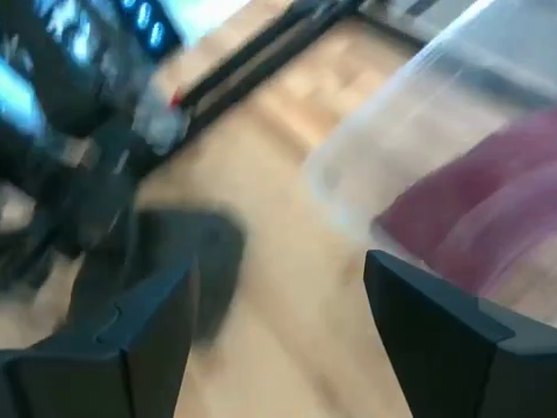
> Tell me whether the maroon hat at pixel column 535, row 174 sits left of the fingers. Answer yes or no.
No.
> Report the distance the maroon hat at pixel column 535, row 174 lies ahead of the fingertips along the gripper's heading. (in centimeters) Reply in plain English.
Around 12.4 cm forward.
